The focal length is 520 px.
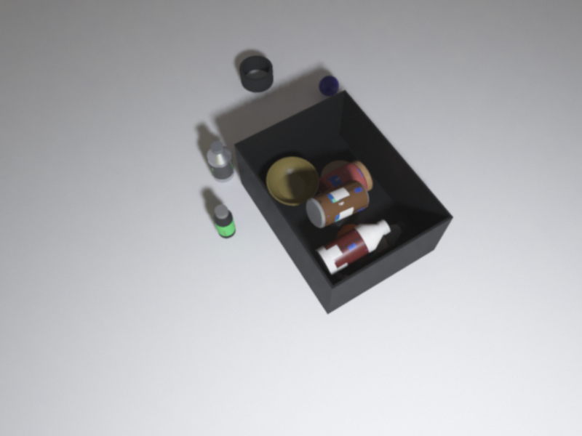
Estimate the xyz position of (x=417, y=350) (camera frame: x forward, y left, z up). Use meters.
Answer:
(1.111, -0.272, -0.286)

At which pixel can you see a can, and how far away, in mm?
(337, 203), 1055 mm

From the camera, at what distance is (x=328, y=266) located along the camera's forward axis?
41.08 inches

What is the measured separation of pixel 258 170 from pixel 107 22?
731mm

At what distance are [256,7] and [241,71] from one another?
310mm

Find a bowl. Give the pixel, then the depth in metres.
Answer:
(292, 181), 1.260 metres

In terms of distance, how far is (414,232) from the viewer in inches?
48.64

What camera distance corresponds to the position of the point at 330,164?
1.322 meters

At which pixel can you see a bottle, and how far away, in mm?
(351, 245), 1047 mm

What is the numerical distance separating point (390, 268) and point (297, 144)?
0.395m

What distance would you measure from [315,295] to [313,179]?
10.98 inches

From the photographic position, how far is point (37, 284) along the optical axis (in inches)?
46.80

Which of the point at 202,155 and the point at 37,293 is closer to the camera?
the point at 37,293

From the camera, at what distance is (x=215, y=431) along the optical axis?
1.041 m

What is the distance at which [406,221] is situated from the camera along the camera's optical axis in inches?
49.18

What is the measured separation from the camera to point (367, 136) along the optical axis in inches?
48.34

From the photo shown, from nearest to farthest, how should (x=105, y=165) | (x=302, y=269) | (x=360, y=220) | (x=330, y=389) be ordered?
(x=330, y=389) < (x=302, y=269) < (x=360, y=220) < (x=105, y=165)

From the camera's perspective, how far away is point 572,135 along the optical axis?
53.70 inches

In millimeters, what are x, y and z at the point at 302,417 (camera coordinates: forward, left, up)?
(1052, -23, -407)

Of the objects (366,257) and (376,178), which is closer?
(366,257)
